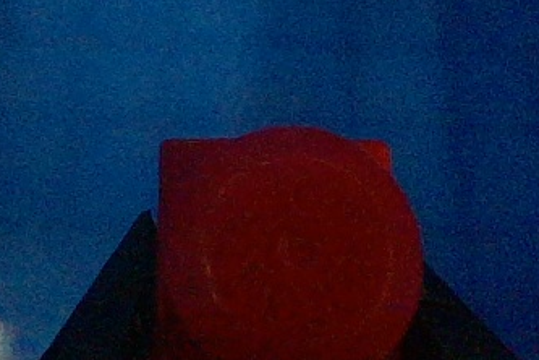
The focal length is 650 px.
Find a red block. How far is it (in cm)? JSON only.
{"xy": [292, 252], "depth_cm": 7.5}
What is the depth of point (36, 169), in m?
0.22
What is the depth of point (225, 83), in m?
0.23
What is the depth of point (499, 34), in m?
0.24
